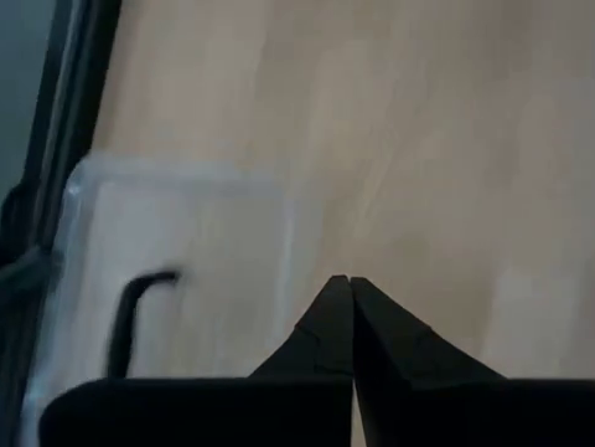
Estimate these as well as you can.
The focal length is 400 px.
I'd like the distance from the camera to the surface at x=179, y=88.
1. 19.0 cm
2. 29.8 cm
2.
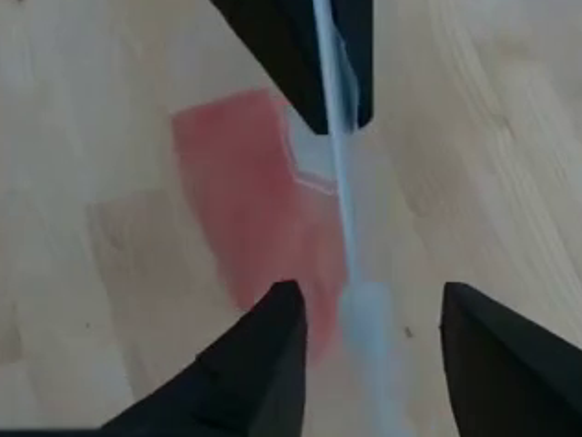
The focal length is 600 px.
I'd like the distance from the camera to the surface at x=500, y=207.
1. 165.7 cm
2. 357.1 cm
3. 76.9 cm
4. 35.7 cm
4.
